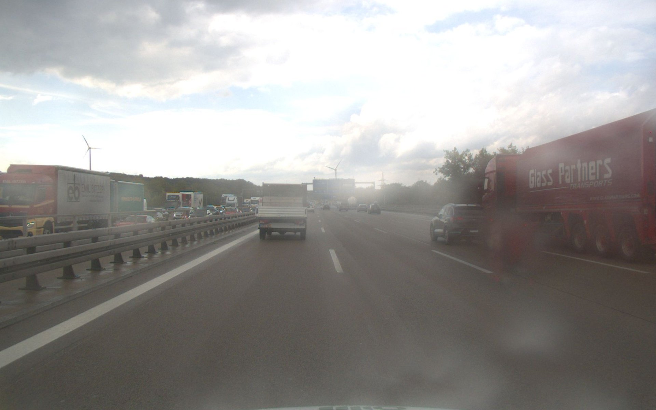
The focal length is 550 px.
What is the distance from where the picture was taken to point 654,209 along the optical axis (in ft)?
45.9

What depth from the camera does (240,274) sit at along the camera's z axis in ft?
37.8

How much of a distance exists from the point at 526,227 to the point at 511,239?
3.99 ft

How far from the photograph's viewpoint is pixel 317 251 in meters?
17.2

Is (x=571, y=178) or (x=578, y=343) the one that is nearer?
(x=578, y=343)

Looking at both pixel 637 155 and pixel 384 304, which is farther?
pixel 637 155

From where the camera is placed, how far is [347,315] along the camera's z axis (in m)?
7.52

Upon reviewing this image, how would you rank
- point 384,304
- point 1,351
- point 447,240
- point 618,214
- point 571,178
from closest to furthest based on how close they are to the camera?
1. point 1,351
2. point 384,304
3. point 618,214
4. point 571,178
5. point 447,240

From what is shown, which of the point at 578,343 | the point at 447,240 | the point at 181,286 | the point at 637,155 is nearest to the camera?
the point at 578,343

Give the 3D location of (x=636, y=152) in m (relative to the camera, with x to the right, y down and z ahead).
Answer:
(8.15, -1.25, 14.82)

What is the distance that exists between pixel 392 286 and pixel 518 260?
620 centimetres

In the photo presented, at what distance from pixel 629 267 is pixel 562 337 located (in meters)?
8.46

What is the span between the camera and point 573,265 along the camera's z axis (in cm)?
1378

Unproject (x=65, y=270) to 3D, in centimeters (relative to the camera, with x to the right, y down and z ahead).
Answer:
(-494, 121, 1016)

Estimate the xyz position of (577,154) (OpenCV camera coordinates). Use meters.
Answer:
(8.01, -1.47, 18.07)

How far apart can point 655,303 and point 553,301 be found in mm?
1484

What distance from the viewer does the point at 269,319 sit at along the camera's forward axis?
7.14 metres

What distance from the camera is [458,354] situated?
5.68 metres

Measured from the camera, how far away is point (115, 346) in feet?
18.8

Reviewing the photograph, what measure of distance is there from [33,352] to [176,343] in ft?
4.52

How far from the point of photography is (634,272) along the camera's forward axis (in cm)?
1251

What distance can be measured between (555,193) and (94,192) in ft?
90.9

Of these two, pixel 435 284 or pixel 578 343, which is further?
pixel 435 284
